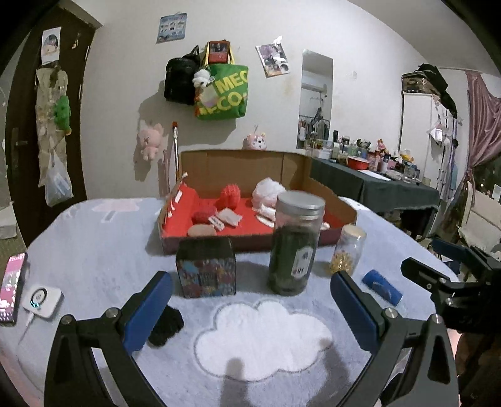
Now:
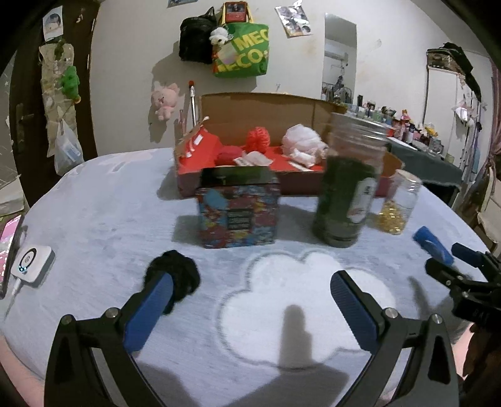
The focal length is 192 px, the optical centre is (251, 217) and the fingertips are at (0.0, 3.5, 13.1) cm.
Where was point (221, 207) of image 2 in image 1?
[194, 272]
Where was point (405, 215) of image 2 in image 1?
[352, 263]
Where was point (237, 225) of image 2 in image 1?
[206, 283]
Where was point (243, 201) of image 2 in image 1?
[209, 268]
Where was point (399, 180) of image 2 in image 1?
[344, 236]
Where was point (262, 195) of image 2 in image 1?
[223, 264]
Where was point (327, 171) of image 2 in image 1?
[273, 241]
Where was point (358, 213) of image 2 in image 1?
[300, 271]
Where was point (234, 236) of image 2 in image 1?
[205, 290]
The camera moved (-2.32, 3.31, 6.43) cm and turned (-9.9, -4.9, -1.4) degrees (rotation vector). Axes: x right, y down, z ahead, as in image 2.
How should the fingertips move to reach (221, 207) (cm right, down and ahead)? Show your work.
Match in image 1: (194, 272)
Lens distortion: too large to triangulate
Estimated depth ≈ 15.6 cm
Right of the camera = (x − centre x) × depth / focal length = (221 − 251) × 15.6 / 192 = -2.4 cm
Down from the camera = (y − centre y) × depth / focal length = (207 − 217) × 15.6 / 192 = -0.8 cm
Offset = (right, down, depth) − fingertips = (-2.4, -0.8, 15.6) − (0.0, 3.5, 13.1) = (-2.4, -4.3, 2.5) cm
Would the fingertips close on that exact spot? no
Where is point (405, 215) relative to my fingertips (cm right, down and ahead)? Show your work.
Match in image 1: (352, 263)
Lens distortion: too large to triangulate
Estimated depth ≈ 18.7 cm
Right of the camera ≈ 19.7 cm
Down from the camera ≈ -0.3 cm
Offset = (right, down, depth) − fingertips = (19.7, -0.3, 18.7) − (0.0, 3.5, 13.1) = (19.7, -3.8, 5.6) cm
Would the fingertips close on that exact spot? no
